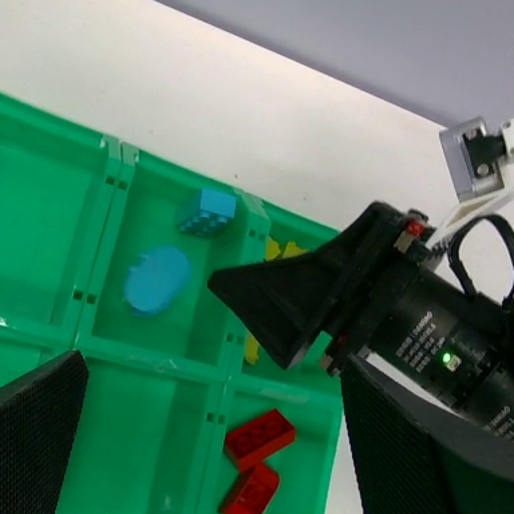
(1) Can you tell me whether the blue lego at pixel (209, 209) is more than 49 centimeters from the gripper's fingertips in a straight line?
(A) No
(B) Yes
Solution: A
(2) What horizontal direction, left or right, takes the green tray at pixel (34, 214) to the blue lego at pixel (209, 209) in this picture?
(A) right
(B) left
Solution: A
